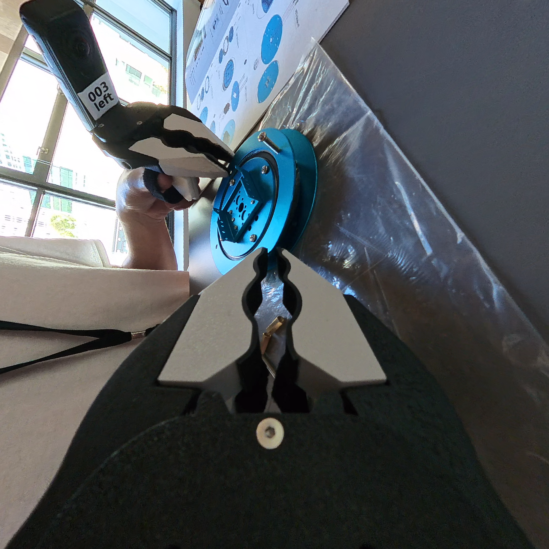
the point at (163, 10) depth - 3.21 m.
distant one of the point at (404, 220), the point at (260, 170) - The point at (260, 170).
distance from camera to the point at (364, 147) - 0.13 m.
